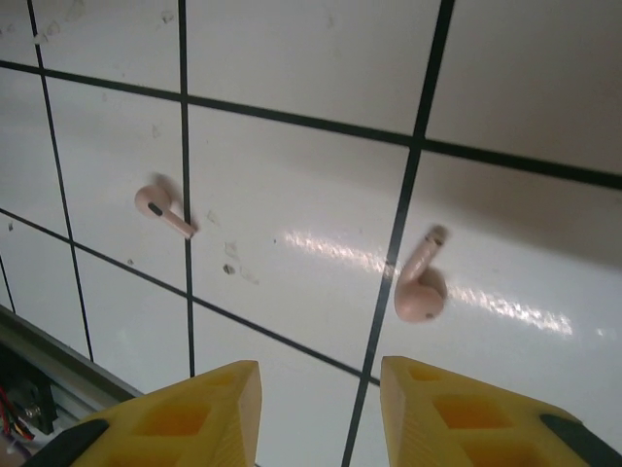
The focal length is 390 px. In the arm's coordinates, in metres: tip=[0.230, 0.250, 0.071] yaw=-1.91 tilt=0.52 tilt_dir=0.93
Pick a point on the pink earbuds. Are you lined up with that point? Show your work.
Pink earbuds: pixel (420, 290)
Going straight down, the gripper lands at: (393, 286)
Offset right in the image ≈ 0.010 m
Offset up in the image ≈ 0.001 m
Image right, in the arm's axes = (cos(yaw), sin(yaw)) = (cos(-1.91), sin(-1.91)) = (-0.333, -0.943)
Image up, in the arm's axes = (-sin(yaw), cos(yaw)) = (0.943, -0.333)
Move = offset right · image right + offset up · image up = 0.010 · (-0.333, -0.943) + 0.001 · (0.943, -0.333) = (-0.002, -0.010) m
Target = tip + move = (0.230, 0.250) + (-0.002, -0.010) = (0.228, 0.240) m
Distance to move = √((-0.002)² + (-0.010)²) = 0.010 m
Lined up (within 0.02 m)? 0.010 < 0.02, so yes
